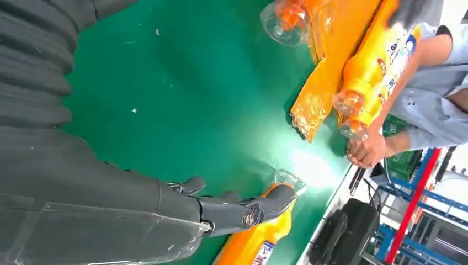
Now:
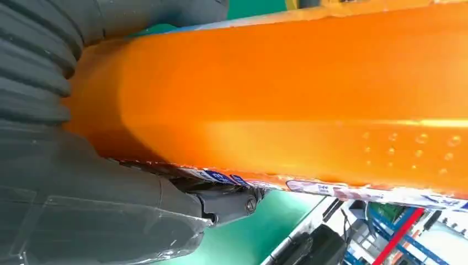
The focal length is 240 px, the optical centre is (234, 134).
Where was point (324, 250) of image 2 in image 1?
[359, 223]
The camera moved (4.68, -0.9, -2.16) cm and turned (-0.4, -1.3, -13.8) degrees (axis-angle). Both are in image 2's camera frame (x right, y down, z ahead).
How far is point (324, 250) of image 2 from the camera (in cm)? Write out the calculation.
Same point in image 1: (359, 223)
Lens distortion: small
With the camera's turn undone = (359, 223) rotated by (0.4, 1.3, 13.8) degrees = (341, 250)
Shift in x = 341 - 324 = 17 px
Pixels from centre = 341 - 234 = 107 px
Depth = (focal length * move right - pixels from centre * move ahead) / shift = (240 * 4.68 - 107 * (-2.16)) / 17 = (1123.2 - (-231.12)) / 17 = 1354.32 / 17 = 79.7 cm
